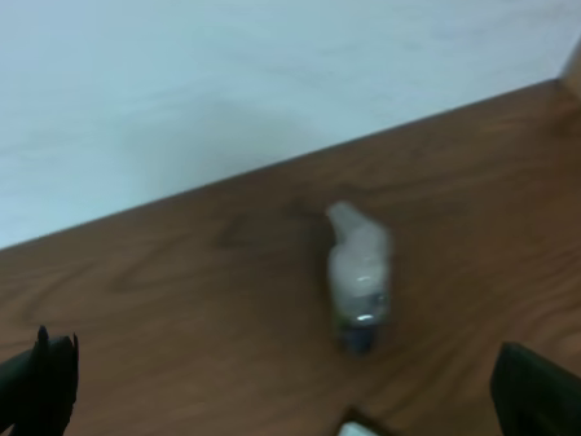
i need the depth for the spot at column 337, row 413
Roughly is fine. 402 millimetres
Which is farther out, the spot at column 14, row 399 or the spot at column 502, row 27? The spot at column 502, row 27
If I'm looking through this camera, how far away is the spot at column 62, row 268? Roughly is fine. 504 millimetres
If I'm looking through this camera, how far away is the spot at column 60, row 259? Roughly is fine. 511 millimetres
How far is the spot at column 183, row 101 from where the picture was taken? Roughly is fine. 448 millimetres
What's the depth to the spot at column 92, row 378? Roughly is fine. 430 millimetres
